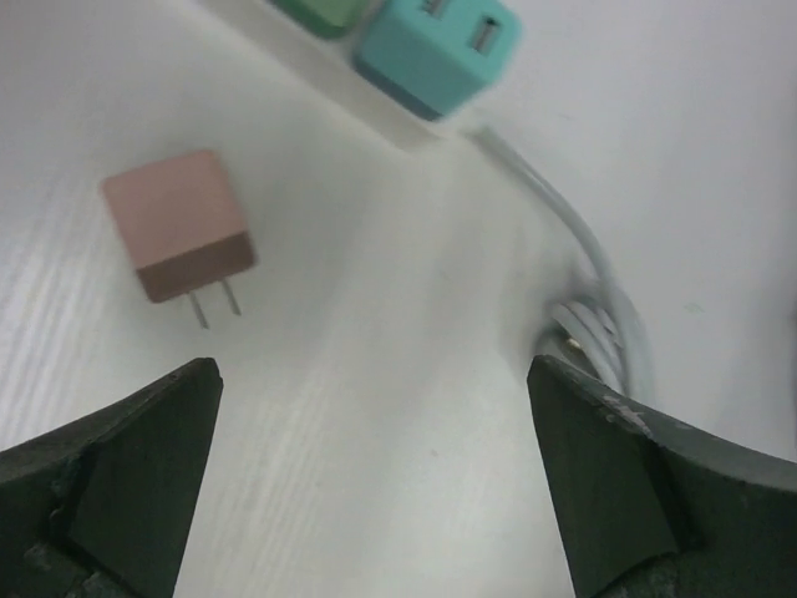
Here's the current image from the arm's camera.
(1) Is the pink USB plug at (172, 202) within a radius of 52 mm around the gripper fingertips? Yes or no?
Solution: No
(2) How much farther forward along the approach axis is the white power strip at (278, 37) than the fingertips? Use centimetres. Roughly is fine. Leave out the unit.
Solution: 14
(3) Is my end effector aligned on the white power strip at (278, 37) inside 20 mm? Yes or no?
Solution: No
